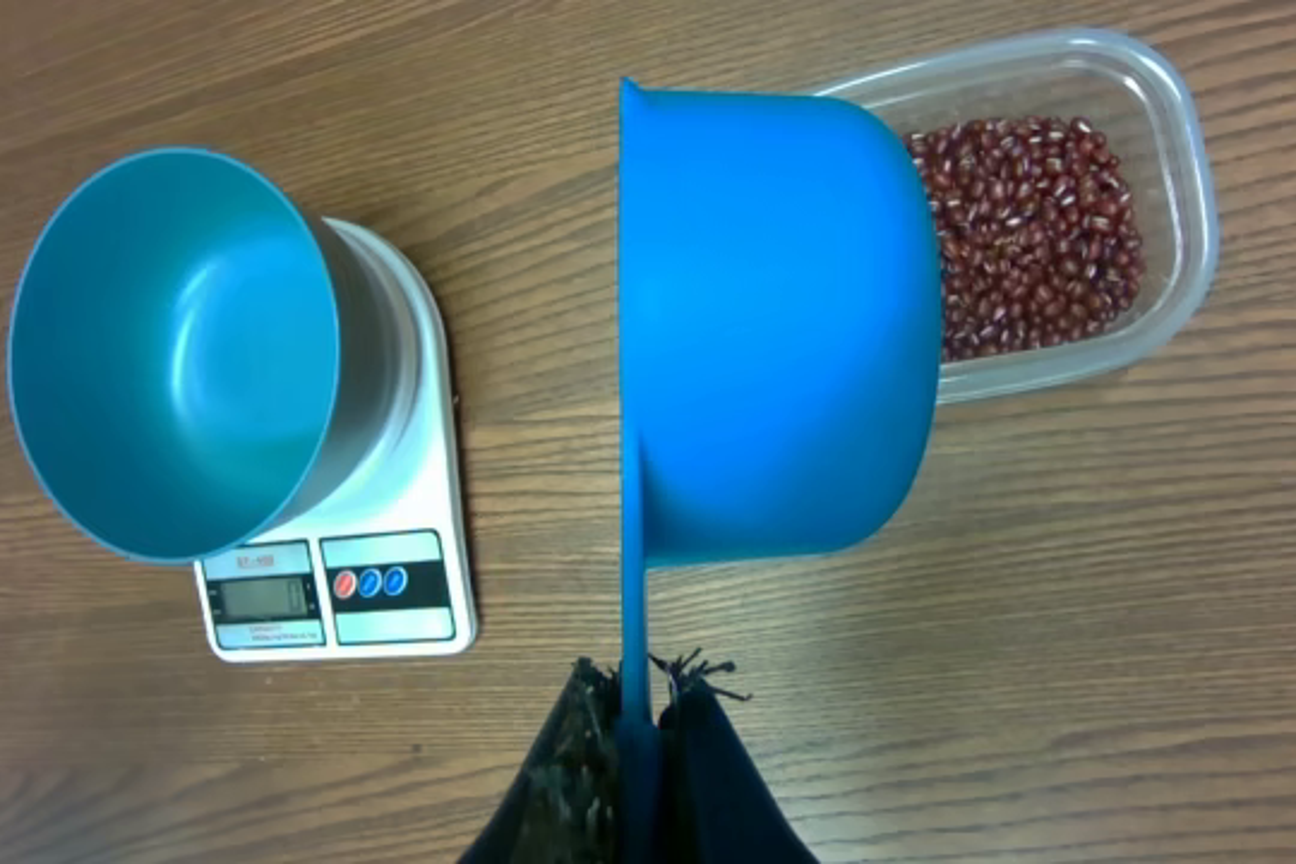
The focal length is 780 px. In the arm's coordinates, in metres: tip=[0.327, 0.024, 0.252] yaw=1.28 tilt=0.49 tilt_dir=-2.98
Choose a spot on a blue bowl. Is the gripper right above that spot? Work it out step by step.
Blue bowl: pixel (190, 289)
Spot straight below the gripper: (796, 513)
Error right in the picture ≈ -0.289 m
Error up in the picture ≈ 0.104 m
Picture right, in the arm's axes = (cos(yaw), sin(yaw)) = (cos(1.28), sin(1.28)) = (0.287, 0.958)
Picture up, in the arm's axes = (-sin(yaw), cos(yaw)) = (-0.958, 0.287)
Move = error right × picture right + error up × picture up = -0.289 × (0.287, 0.958) + 0.104 × (-0.958, 0.287) = (-0.183, -0.247) m
Goal = tip + move = (0.327, 0.024) + (-0.183, -0.247) = (0.144, -0.223) m
Distance to move = √((-0.183)² + (-0.247)²) = 0.307 m
Lined up (within 0.02 m)? 0.307 ≥ 0.02, so no
